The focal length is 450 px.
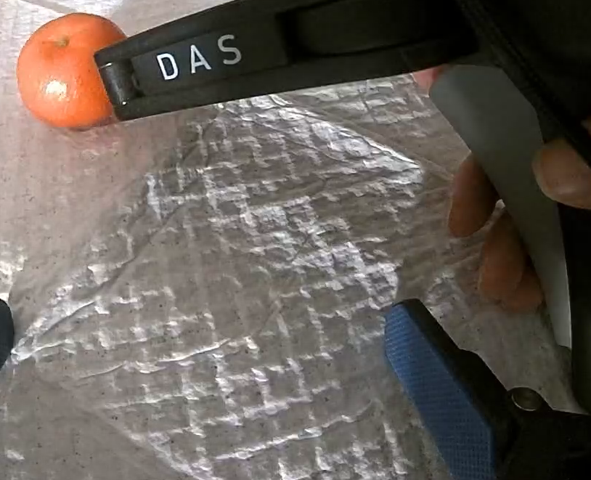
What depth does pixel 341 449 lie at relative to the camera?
0.10 m

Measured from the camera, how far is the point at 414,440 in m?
0.11

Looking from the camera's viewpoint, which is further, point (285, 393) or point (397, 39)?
point (285, 393)

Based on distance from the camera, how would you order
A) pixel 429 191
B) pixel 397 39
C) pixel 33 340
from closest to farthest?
pixel 397 39
pixel 33 340
pixel 429 191

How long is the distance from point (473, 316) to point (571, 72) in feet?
0.28

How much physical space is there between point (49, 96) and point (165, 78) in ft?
0.18

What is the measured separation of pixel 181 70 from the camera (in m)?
0.09

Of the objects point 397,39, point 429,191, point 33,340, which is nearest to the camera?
point 397,39

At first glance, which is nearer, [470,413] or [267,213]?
[470,413]

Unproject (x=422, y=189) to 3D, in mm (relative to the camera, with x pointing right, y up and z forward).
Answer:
(43, 15, 145)

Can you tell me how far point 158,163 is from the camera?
0.13m

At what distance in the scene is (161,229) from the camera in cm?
12.0

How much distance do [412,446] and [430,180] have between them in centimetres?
8.5

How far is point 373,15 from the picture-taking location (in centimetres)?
6.4

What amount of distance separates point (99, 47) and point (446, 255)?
0.408 feet

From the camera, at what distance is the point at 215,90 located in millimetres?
86

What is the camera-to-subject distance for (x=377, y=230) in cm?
13.3

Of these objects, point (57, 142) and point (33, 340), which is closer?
point (33, 340)

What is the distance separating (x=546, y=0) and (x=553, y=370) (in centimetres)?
11.3

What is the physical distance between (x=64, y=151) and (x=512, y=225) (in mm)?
135

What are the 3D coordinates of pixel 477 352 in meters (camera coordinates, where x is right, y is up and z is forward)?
(0.054, -0.033, 0.120)

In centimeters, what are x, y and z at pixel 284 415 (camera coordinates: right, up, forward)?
(-0.1, -4.2, 10.3)

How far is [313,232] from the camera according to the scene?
12.9cm
